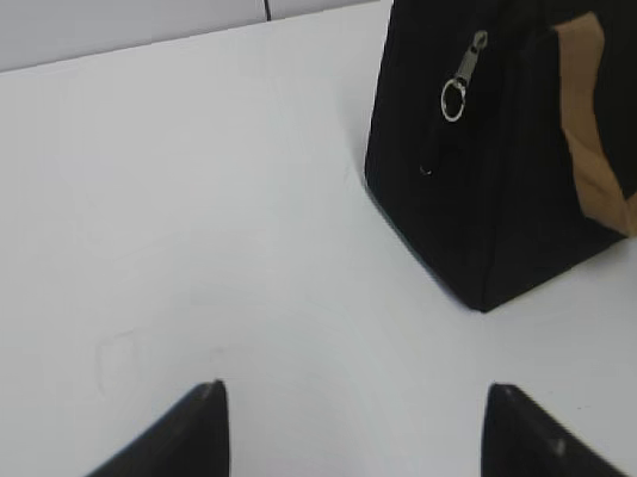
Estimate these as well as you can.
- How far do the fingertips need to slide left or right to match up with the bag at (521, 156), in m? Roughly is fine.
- Roughly 0.08 m to the right.
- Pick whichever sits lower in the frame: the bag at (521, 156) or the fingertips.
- The fingertips are lower in the frame.
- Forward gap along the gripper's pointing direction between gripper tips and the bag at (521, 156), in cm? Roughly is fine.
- 19 cm.
